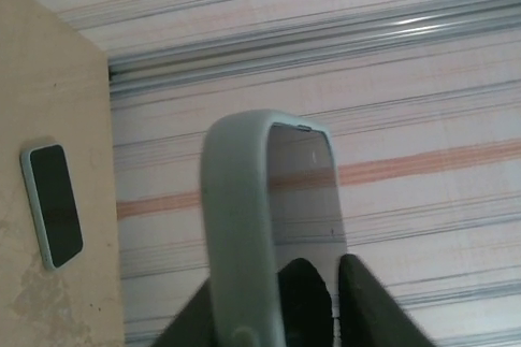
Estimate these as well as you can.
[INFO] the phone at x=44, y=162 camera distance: 50.9 centimetres
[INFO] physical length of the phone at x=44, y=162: 14.8 centimetres
